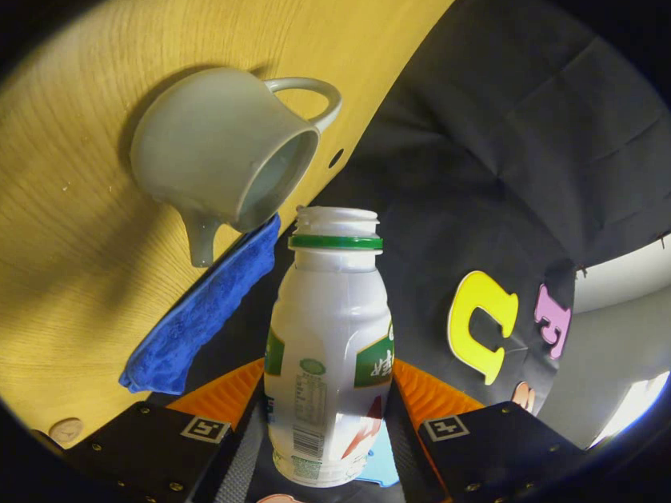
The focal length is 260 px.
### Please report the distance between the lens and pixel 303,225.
9.6 cm

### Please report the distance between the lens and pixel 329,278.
9.1 cm

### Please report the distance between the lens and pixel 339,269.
9.2 cm

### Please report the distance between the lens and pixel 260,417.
8.8 cm

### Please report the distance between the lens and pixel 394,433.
8.2 cm

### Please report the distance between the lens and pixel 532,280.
72.2 cm

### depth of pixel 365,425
8.9 cm

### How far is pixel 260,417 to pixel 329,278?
8.0 cm

